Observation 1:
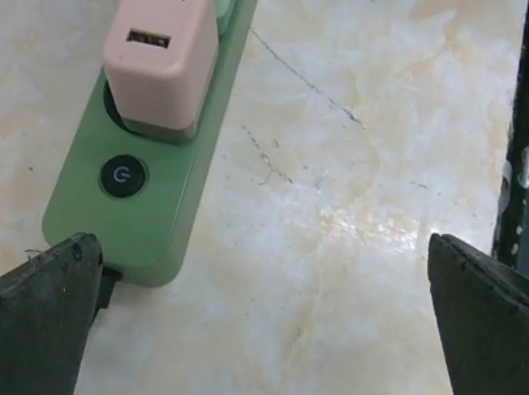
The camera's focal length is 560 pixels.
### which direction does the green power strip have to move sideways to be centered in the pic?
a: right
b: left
a

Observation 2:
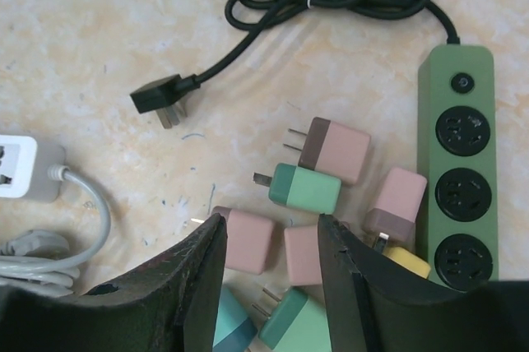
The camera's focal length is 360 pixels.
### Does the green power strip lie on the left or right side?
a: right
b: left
a

